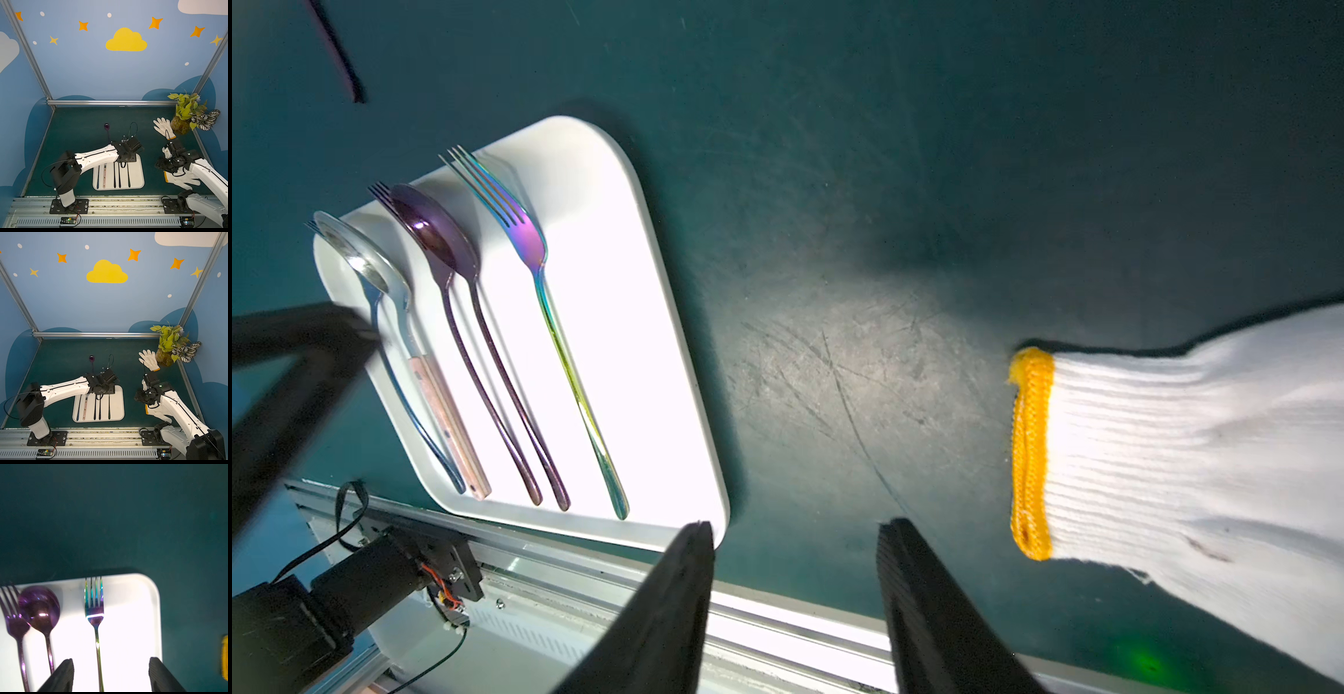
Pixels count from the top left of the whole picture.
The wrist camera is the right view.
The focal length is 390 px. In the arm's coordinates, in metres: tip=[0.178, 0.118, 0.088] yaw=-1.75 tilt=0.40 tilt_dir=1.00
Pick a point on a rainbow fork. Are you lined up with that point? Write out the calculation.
Rainbow fork: pixel (529, 242)
Going straight down, the gripper lands at: (869, 405)
Gap right in the image ≈ -0.183 m
Gap up in the image ≈ 0.059 m
Image right, in the arm's axes = (cos(yaw), sin(yaw)) = (cos(-1.75), sin(-1.75)) = (-0.178, -0.984)
Image up, in the arm's axes = (-sin(yaw), cos(yaw)) = (0.984, -0.178)
Move = gap right * image right + gap up * image up = -0.183 * (-0.178, -0.984) + 0.059 * (0.984, -0.178) = (0.091, 0.170) m
Goal = tip + move = (0.178, 0.118) + (0.091, 0.170) = (0.269, 0.288) m
Length of the move = sqrt(0.091^2 + 0.170^2) = 0.193 m
Lined up (within 0.02 m)? 0.193 >= 0.02, so no
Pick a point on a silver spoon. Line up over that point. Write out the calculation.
Silver spoon: pixel (358, 259)
Going straight down, the gripper lands at: (869, 405)
Gap right in the image ≈ -0.330 m
Gap up in the image ≈ 0.045 m
Image right, in the arm's axes = (cos(yaw), sin(yaw)) = (cos(-1.75), sin(-1.75)) = (-0.178, -0.984)
Image up, in the arm's axes = (-sin(yaw), cos(yaw)) = (0.984, -0.178)
Move = gap right * image right + gap up * image up = -0.330 * (-0.178, -0.984) + 0.045 * (0.984, -0.178) = (0.103, 0.317) m
Goal = tip + move = (0.178, 0.118) + (0.103, 0.317) = (0.281, 0.435) m
Length of the move = sqrt(0.103^2 + 0.317^2) = 0.333 m
Lined up before moving (within 0.02 m)? 0.333 >= 0.02, so no
